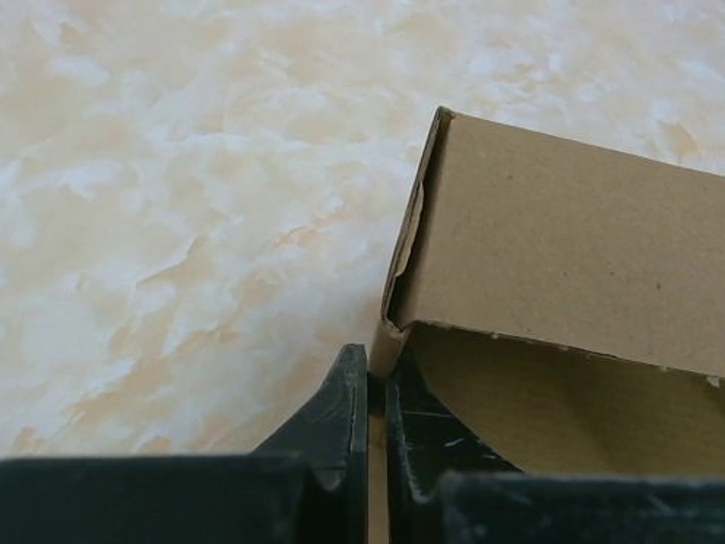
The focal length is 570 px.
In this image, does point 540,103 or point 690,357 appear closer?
point 690,357

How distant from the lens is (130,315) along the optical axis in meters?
0.187

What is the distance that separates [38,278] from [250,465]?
18.6 centimetres

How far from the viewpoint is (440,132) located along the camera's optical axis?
11.5 centimetres

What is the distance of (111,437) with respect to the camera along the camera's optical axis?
0.167 metres

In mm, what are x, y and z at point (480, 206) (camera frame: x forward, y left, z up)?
(103, -21, 12)

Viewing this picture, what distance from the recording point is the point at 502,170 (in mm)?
108

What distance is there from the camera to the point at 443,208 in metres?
0.102

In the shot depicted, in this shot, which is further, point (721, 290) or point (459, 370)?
point (459, 370)

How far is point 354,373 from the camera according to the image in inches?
4.66

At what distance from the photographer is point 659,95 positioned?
0.260 metres

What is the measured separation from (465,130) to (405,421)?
5.8 cm

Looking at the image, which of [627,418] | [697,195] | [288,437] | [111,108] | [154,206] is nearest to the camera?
[288,437]

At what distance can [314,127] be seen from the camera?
0.233 meters

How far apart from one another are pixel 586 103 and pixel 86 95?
213 mm

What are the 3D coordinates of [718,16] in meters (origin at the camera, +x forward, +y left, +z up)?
(0.295, -0.187, 0.134)

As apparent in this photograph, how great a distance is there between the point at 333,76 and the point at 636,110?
0.448 feet

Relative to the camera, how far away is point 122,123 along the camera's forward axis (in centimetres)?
22.7

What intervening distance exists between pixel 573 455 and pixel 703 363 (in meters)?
0.091

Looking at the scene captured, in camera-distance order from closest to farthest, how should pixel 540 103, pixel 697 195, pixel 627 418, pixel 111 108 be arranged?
pixel 697 195 → pixel 627 418 → pixel 111 108 → pixel 540 103

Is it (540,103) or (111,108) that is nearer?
(111,108)

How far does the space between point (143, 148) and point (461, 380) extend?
147mm

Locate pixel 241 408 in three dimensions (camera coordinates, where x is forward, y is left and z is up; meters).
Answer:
(0.174, 0.037, -0.042)
